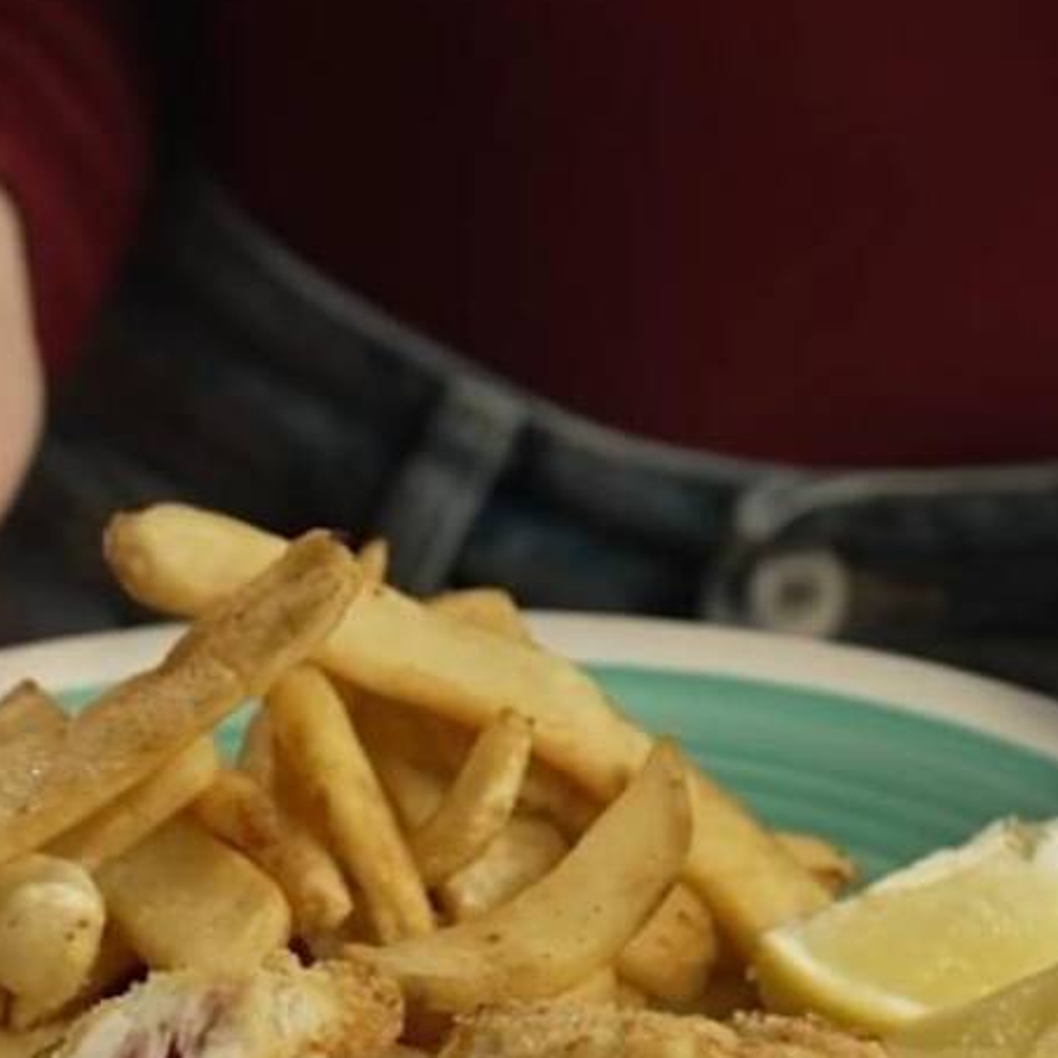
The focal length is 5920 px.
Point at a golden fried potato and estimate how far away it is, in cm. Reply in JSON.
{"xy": [471, 698], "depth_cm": 83.5}
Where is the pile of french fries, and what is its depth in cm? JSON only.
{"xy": [225, 857], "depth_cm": 81.0}
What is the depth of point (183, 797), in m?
0.813
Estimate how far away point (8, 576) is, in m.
1.090
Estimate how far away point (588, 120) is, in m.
1.015
